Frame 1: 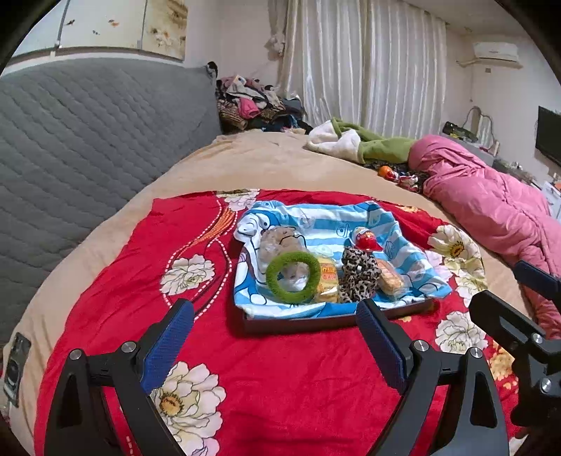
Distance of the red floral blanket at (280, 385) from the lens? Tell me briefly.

It's about 20.9 cm away.

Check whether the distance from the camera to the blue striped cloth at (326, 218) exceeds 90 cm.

No.

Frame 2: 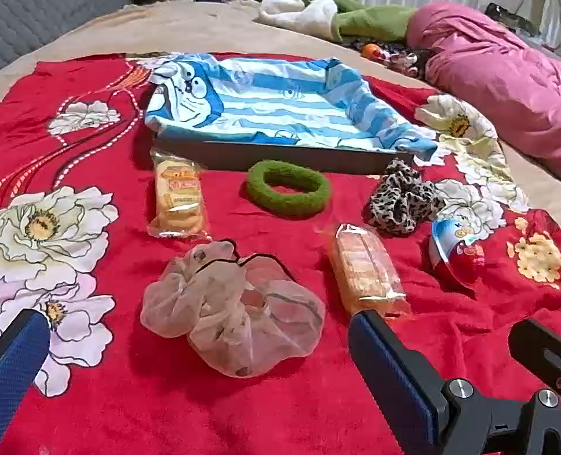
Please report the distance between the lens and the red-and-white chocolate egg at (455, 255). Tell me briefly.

I'd say 27.3 cm.

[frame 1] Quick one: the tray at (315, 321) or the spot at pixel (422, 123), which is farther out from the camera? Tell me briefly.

The spot at pixel (422, 123) lies farther out.

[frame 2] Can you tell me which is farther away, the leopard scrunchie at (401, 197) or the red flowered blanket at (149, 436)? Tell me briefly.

The leopard scrunchie is the more distant one.

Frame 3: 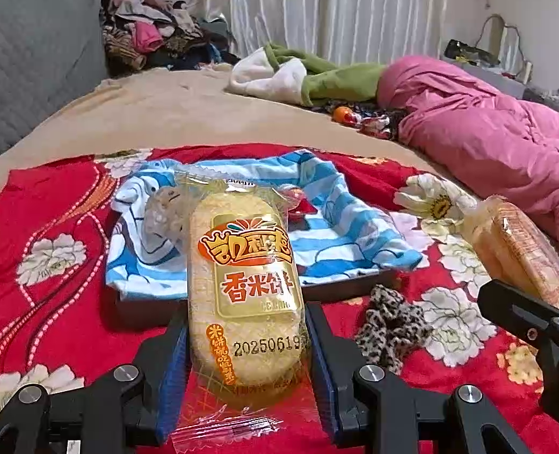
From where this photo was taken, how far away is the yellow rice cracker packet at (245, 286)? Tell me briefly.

The depth is 10.4 cm.

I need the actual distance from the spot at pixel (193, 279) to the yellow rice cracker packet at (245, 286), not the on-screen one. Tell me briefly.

Straight line: 1.8 cm.

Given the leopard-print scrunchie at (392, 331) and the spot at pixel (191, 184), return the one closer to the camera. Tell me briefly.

The spot at pixel (191, 184) is closest.

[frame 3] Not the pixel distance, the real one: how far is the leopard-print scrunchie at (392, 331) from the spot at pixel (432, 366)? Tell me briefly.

It's about 5.6 cm.

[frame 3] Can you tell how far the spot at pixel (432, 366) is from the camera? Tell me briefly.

It's about 27.4 cm away.

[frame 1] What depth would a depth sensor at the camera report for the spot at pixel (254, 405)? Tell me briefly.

Around 18.4 cm.

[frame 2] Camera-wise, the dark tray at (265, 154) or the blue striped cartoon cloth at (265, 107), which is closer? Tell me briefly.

Should be the dark tray.

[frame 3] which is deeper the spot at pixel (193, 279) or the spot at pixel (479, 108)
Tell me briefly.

The spot at pixel (479, 108) lies farther out.

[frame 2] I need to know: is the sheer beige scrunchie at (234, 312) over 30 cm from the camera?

No.

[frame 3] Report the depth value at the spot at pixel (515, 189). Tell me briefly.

It's about 56.8 cm away.

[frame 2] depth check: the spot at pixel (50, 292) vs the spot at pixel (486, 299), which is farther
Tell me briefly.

The spot at pixel (486, 299) is further.

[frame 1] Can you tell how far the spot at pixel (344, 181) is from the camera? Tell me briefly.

It's 73.5 cm away.

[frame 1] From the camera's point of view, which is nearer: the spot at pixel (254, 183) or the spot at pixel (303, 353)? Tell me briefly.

The spot at pixel (303, 353) is nearer the lens.

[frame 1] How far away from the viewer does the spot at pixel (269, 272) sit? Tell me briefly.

It's 29.5 cm away.

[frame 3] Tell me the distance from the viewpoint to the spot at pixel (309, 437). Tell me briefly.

21.4 cm, roughly.

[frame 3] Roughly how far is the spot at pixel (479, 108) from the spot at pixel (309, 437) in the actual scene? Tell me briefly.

Looks like 83.7 cm.

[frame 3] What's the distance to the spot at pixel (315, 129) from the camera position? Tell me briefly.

That's 85.7 cm.

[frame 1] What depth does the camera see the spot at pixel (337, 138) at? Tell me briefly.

Maybe 101.1 cm.

